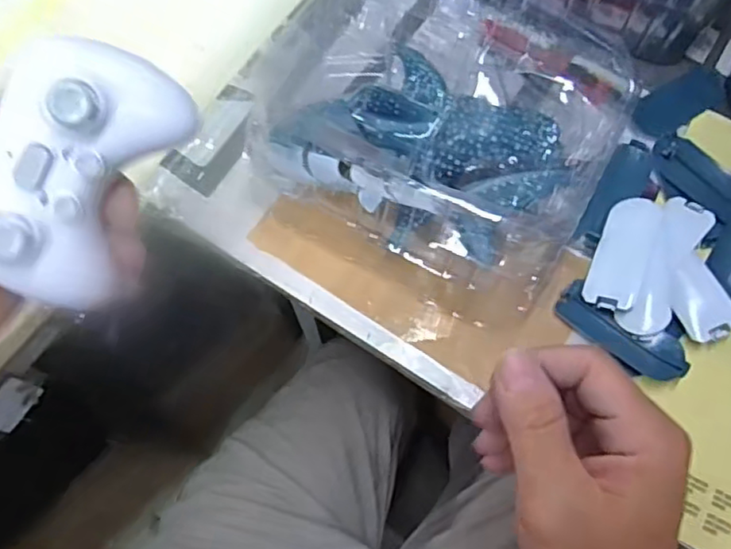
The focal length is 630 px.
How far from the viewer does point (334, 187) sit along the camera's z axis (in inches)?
14.20

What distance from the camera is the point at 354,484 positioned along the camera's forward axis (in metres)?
0.577

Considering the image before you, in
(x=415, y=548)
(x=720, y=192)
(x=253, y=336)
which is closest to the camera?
(x=720, y=192)

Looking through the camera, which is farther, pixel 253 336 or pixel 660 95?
pixel 253 336

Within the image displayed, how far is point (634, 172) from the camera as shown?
0.429 m

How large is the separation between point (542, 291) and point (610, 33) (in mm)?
205

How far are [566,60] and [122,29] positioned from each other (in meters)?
0.326

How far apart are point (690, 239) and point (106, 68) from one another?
1.147ft

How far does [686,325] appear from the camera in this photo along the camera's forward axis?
388 mm

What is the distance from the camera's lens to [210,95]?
44.5cm

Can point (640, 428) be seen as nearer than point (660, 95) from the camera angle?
Yes

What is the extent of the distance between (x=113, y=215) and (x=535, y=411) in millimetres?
201

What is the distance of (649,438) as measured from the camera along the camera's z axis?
9.83 inches

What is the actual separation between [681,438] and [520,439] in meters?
0.067

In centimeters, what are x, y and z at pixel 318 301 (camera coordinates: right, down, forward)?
(-3.0, 1.7, 40.6)

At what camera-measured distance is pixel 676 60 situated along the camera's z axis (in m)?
0.460

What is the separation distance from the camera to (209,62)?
459mm

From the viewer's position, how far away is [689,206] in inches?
16.31

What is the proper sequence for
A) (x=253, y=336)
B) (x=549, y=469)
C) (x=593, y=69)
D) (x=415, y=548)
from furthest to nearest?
(x=253, y=336)
(x=415, y=548)
(x=593, y=69)
(x=549, y=469)

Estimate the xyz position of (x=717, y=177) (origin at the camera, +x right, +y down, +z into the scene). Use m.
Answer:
(0.239, -0.065, 0.419)

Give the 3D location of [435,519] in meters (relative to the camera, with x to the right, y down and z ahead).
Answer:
(0.063, 0.220, 0.566)

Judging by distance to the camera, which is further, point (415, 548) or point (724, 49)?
point (415, 548)

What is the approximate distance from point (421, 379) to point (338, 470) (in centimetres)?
21.8
